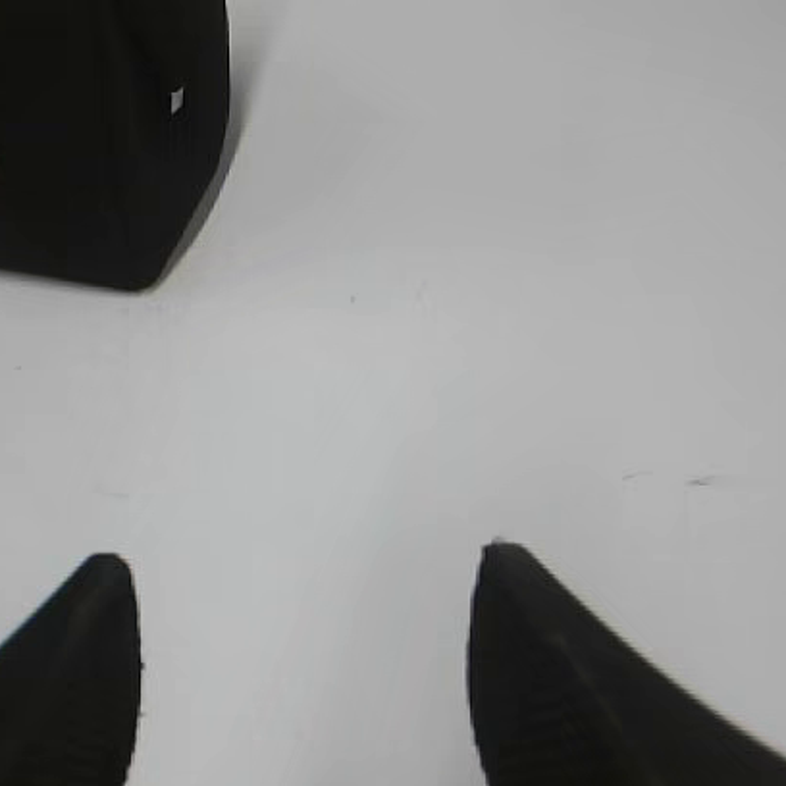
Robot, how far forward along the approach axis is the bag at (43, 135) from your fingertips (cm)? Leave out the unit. 28.8
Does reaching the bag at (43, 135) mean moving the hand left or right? left
